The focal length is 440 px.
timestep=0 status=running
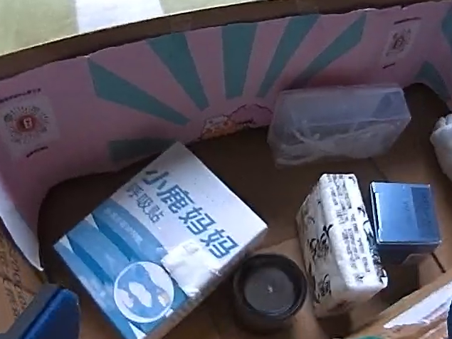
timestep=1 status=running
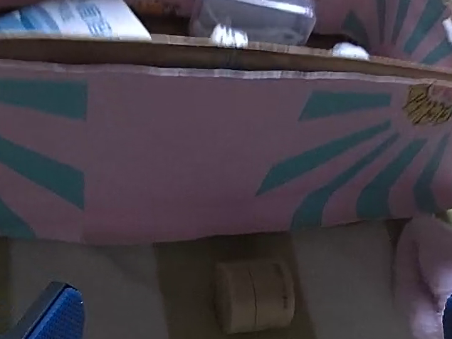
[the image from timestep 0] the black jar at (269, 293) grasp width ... 36 millimeters.
